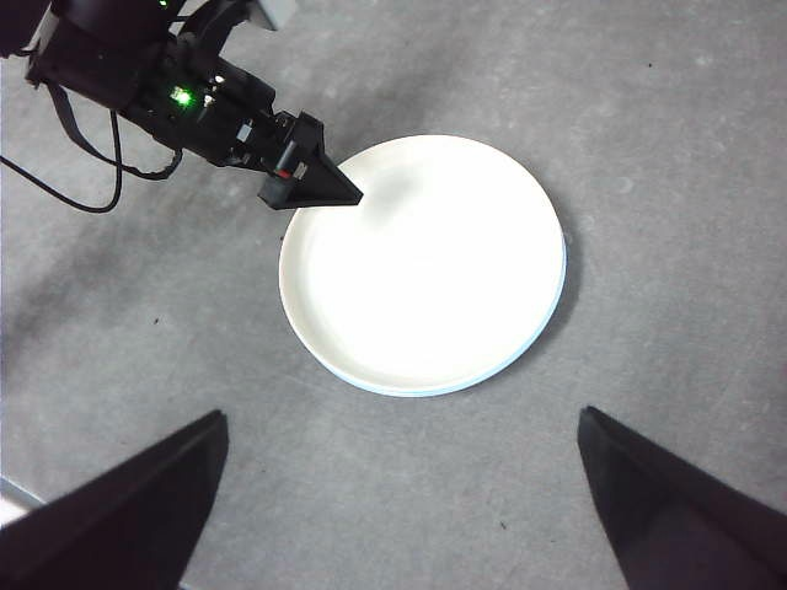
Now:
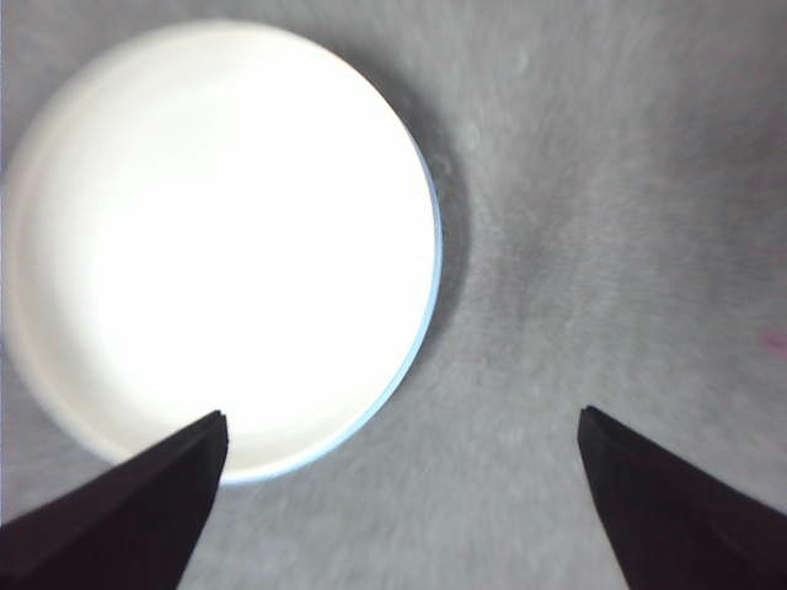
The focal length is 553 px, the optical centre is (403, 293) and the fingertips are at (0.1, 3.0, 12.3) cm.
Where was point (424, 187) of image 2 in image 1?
[559, 239]
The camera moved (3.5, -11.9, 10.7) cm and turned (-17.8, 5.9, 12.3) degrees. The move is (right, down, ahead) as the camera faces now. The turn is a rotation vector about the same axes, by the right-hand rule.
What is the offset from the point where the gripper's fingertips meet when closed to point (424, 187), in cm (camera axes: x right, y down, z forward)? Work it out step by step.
Same point in image 1: (559, 239)
Lens distortion: small
Without the rotation = (559, 239) rotated by (17.8, -5.9, -12.3) degrees = (475, 29)
Disparity in y = 29 - 187 = -158 px
Pixels from centre = 29 - 293 = -264 px
Depth = (focal length * move down - pixels from centre * move ahead) / disparity = (553 * (-11.9) - (-264) * 10.7) / (-158) = (-6580.7 - (-2824.8)) / (-158) = -3755.9 / (-158) = 23.8 cm
Right of the camera = (x - centre x) * depth / focal length = (424 - 403) * 23.8 / 553 = 0.9 cm
Down from the camera = (y - centre y) * depth / focal length = (187 - 293) * 23.8 / 553 = -4.6 cm
Offset = (right, down, depth) - fingertips = (0.9, -4.6, 23.8) - (0.1, 3.0, 12.3) = (0.8, -7.6, 11.5) cm
If I closed now, would that point be between the fingertips? no
